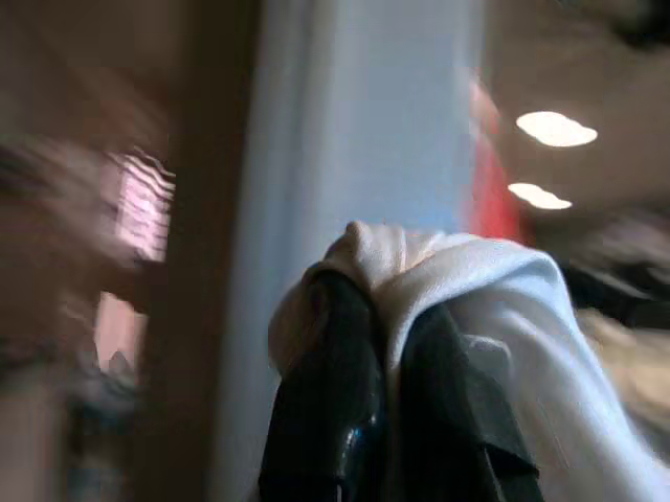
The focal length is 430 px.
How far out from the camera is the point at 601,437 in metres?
0.085

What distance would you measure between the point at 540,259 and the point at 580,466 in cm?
4.3

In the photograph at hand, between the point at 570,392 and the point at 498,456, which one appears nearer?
the point at 498,456

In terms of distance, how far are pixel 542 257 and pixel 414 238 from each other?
0.031 metres

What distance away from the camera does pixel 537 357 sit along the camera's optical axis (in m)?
0.094

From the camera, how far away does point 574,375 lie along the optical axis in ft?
0.300

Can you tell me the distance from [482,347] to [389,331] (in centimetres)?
3.3

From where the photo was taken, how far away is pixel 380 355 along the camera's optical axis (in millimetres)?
70

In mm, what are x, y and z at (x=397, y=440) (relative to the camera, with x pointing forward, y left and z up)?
(65, -9, -29)

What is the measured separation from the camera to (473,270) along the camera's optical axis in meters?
0.083

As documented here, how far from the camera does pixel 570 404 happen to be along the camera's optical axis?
89 mm

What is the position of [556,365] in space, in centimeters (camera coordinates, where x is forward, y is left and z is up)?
(9.3, -4.8, -2.5)

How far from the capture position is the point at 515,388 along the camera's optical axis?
0.093 metres

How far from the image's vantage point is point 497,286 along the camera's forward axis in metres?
0.094

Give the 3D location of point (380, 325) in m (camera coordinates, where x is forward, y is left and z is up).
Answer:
(0.075, -0.008, -0.013)

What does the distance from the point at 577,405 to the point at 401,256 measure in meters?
0.048

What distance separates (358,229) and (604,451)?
6.8 cm

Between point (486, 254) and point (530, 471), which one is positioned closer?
point (530, 471)

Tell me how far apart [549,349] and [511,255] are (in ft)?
0.075

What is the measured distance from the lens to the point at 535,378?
93mm

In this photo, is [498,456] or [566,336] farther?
[566,336]
